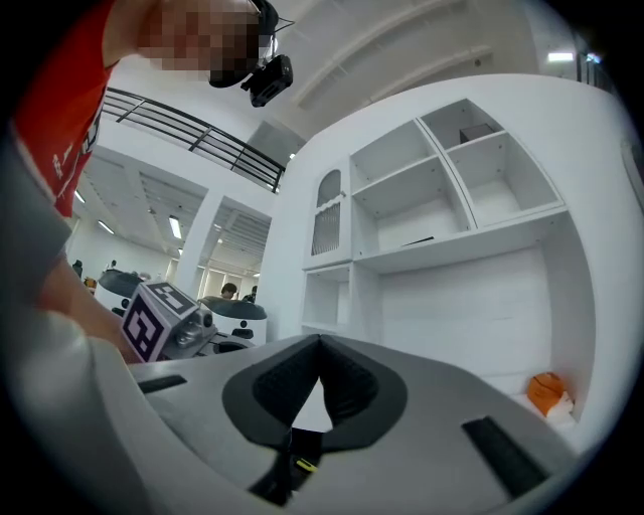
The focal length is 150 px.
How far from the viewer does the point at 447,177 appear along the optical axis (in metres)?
0.382

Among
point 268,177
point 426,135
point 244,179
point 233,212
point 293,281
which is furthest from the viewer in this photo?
point 268,177

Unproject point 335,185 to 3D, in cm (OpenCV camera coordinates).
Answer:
(6.2, -35.5, 71.5)

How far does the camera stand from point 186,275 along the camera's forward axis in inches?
47.99

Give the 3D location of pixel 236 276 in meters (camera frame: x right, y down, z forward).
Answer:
(-3.276, 0.735, 5.318)

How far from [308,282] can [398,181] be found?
56.3 cm

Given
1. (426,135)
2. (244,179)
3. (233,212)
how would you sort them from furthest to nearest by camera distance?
(233,212) → (244,179) → (426,135)

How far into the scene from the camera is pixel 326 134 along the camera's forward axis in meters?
1.720

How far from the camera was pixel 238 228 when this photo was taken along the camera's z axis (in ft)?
8.175

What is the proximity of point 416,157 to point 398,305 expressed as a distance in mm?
749

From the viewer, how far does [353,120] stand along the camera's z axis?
1334 mm

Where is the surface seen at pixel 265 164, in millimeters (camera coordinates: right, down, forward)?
(-1020, -1626, 2345)

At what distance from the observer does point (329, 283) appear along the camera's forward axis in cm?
76.6

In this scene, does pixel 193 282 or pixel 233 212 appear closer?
pixel 193 282

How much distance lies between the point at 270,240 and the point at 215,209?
0.759 meters

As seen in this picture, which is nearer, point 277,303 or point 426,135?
point 426,135

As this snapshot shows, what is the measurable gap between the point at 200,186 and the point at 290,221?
1226mm

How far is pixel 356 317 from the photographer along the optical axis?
489 mm

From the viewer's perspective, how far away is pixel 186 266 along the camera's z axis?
123.6cm

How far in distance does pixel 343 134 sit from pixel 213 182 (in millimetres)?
1629

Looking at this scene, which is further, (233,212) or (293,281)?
(233,212)

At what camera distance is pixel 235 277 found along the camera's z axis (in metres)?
5.303

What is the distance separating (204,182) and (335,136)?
1651mm
